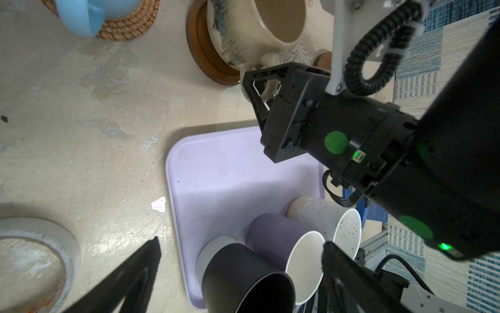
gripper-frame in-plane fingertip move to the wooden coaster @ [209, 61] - Left: 4.1 centimeters and up: 8.4 centimeters
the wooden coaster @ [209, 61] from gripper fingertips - 20.4 centimeters
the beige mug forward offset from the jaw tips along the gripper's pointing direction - 12.0 centimeters
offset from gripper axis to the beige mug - Right: 1.3 centimeters and up: 10.8 centimeters
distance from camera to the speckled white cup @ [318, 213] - 28.5 centimeters
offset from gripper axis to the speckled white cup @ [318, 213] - Right: 12.5 centimeters and down: 12.4 centimeters
